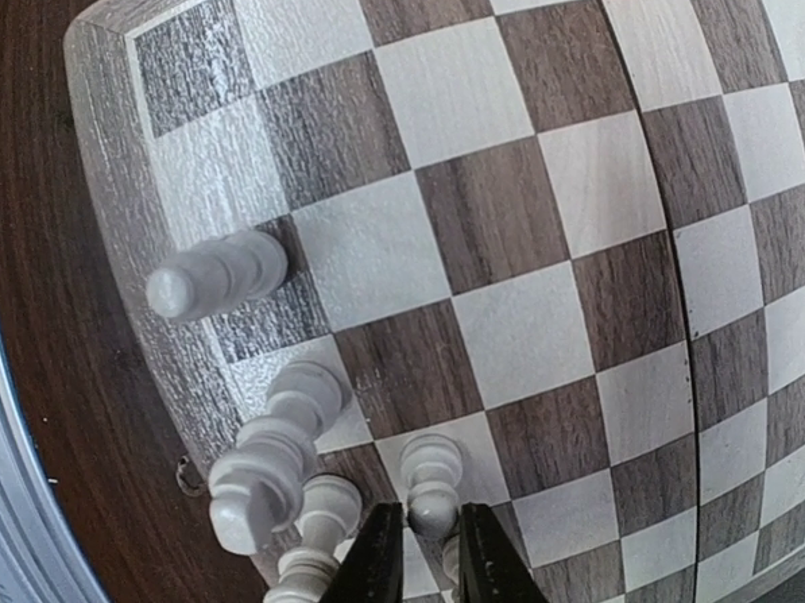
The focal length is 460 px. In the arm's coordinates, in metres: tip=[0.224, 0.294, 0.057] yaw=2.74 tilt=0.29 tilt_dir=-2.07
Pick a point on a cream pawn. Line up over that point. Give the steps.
Cream pawn: pixel (432, 480)
Going straight down, the gripper lands at: (431, 526)
Gap right in the image ≈ 0.001 m
Gap up in the image ≈ 0.009 m
Image right, in the arm's axes = (cos(yaw), sin(yaw)) = (cos(2.74), sin(2.74)) = (-0.920, 0.391)
Image up, in the arm's axes = (-sin(yaw), cos(yaw)) = (-0.391, -0.920)
Move = gap right × image right + gap up × image up = 0.001 × (-0.920, 0.391) + 0.009 × (-0.391, -0.920) = (-0.004, -0.008) m
New position = tip + move = (0.224, 0.294) + (-0.004, -0.008) = (0.220, 0.286) m
Length of the move = √((-0.004)² + (-0.008)²) = 0.009 m
Already lined up (within 0.02 m)? 0.009 < 0.02, so yes
